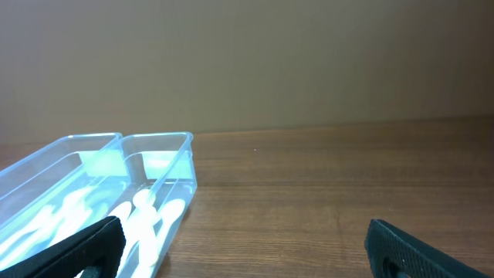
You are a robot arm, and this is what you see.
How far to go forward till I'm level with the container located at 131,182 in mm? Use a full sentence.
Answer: Along the gripper's pointing direction, the container located at 131,182 lies ahead of the fingertips by 321 millimeters.
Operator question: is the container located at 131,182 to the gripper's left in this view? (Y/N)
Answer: Y.
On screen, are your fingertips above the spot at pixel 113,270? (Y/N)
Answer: Y.
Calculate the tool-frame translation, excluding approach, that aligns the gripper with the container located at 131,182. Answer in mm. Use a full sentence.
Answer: In the gripper's own frame, pointing the fingers straight at the container located at 131,182 calls for a shift of 216 millimeters to the left and 201 millimeters down.
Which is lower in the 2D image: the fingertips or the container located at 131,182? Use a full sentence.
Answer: In the 2D image, the fingertips appear lower than the container located at 131,182.
